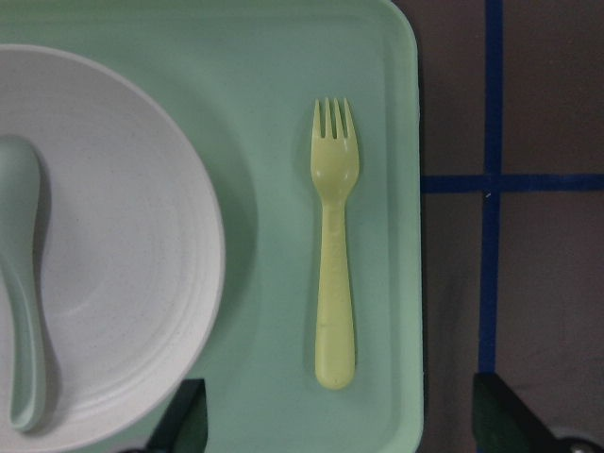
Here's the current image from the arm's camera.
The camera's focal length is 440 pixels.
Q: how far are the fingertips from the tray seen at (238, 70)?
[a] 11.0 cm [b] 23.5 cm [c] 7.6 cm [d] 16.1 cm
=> d
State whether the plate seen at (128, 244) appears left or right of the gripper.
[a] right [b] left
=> b
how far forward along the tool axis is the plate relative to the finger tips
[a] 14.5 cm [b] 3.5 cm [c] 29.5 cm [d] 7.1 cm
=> d
